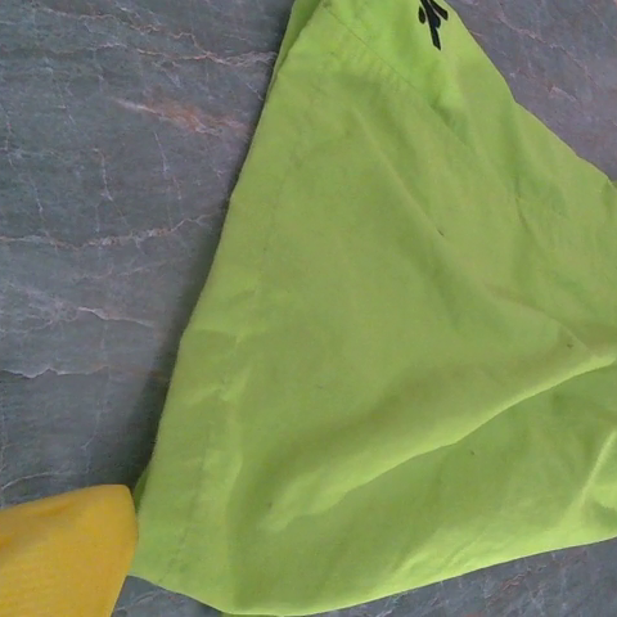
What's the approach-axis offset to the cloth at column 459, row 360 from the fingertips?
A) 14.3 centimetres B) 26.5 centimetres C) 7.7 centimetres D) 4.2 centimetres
A)
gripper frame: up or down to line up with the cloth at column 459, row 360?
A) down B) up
A)
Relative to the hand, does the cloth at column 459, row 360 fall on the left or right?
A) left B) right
B)
